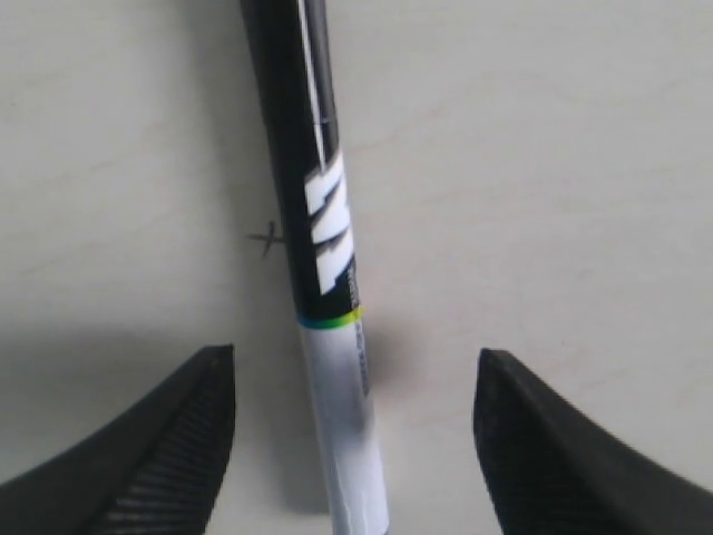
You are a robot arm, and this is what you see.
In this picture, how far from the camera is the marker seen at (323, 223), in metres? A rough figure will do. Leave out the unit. 0.11
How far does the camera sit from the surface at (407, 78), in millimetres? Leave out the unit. 112
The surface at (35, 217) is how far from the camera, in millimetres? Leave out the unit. 126
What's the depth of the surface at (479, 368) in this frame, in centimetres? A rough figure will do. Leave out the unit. 12
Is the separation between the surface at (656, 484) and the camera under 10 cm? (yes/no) yes
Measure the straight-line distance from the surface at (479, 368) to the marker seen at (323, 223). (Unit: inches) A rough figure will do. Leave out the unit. 2
